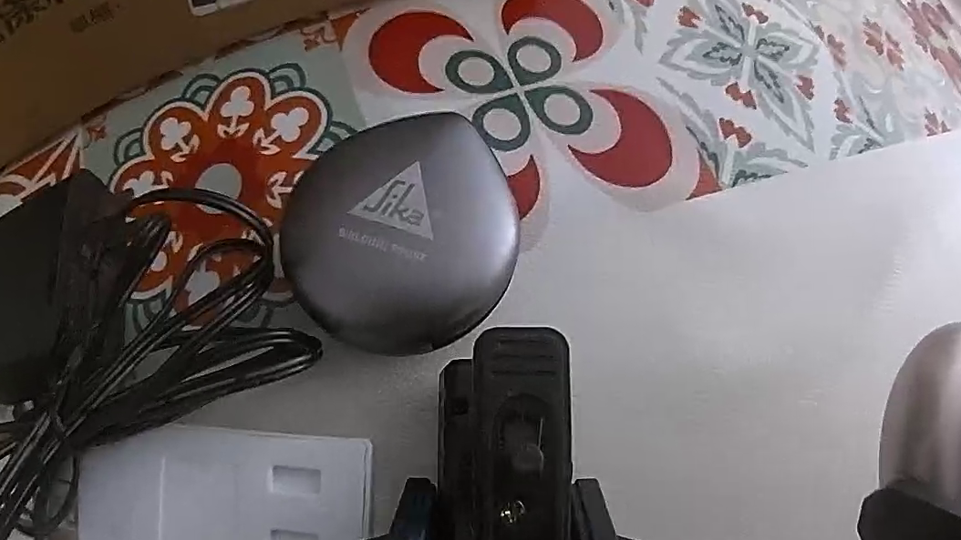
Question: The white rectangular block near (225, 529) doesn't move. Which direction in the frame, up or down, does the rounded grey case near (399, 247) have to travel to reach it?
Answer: Down

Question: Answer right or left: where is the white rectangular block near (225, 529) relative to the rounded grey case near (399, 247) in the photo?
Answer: Left

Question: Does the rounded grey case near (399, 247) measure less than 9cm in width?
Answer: Yes

